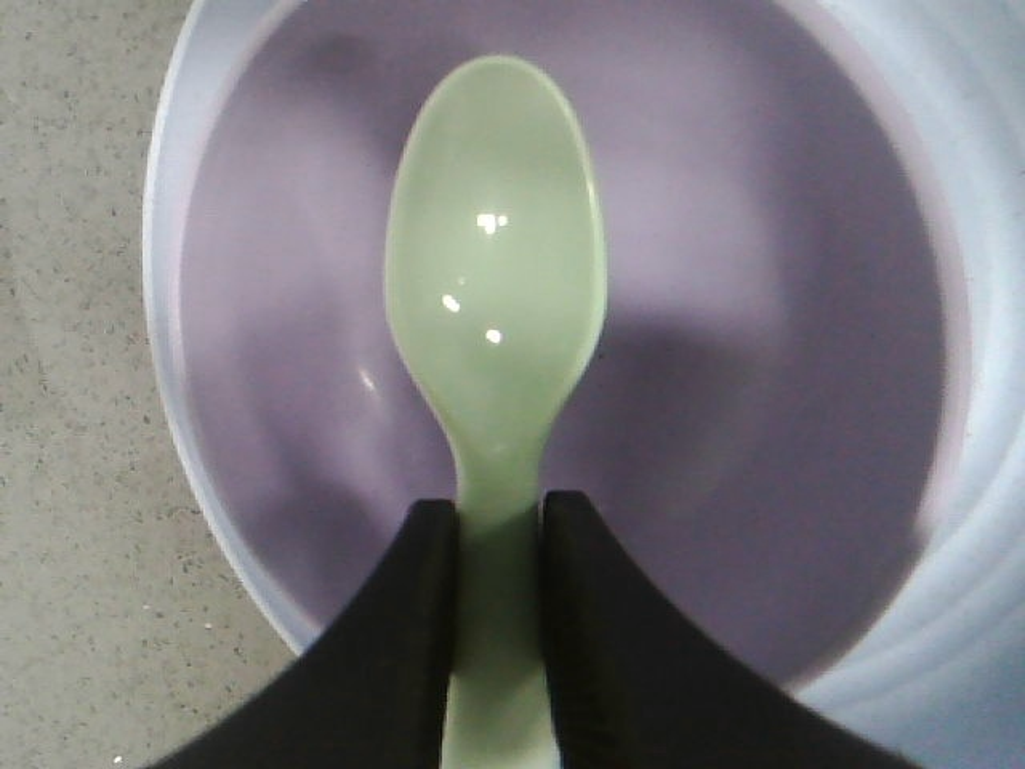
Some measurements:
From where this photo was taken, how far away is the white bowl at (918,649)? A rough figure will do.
About 0.15 m.
